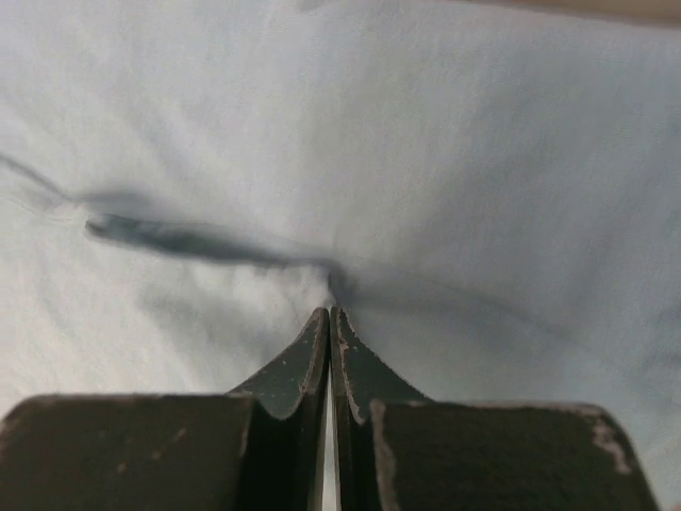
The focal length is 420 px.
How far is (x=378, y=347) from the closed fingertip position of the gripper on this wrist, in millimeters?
23

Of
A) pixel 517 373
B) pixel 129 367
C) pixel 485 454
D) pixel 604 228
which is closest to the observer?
pixel 485 454

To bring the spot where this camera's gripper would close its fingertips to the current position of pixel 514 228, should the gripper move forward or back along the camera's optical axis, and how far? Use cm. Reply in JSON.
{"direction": "back", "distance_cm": 2.2}

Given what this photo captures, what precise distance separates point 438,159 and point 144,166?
12.6cm

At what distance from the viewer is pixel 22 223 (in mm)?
222

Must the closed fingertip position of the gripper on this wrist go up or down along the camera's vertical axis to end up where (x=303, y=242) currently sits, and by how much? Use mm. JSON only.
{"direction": "up", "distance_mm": 26}

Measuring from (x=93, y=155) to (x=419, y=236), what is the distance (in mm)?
155

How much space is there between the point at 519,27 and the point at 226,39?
9.9cm

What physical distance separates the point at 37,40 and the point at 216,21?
99 millimetres

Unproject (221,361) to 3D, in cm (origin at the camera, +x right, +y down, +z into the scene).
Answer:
(-5.3, 4.6, 18.5)

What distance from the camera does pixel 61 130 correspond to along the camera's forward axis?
7.64 inches

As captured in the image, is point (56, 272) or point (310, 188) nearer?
point (310, 188)

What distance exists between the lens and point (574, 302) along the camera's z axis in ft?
0.413

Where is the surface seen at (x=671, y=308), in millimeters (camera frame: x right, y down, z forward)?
(94, 14, 117)

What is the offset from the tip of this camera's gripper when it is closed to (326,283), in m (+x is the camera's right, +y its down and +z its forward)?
(-0.002, -0.011, 0.005)

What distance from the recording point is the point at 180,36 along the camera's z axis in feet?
0.515

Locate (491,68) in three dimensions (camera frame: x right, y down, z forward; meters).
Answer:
(0.043, -0.055, 0.119)

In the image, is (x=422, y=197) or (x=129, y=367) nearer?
(x=422, y=197)

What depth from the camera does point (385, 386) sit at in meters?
0.080

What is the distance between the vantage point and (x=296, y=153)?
0.489 ft

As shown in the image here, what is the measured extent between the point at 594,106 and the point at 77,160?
21.1cm

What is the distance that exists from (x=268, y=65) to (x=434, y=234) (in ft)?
0.271

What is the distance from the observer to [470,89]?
0.123 metres

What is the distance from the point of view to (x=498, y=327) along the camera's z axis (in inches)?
5.39

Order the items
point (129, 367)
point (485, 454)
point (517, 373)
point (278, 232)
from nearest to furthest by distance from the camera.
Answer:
point (485, 454) < point (517, 373) < point (278, 232) < point (129, 367)

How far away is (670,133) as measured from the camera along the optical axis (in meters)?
0.107

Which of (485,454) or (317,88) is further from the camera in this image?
(317,88)
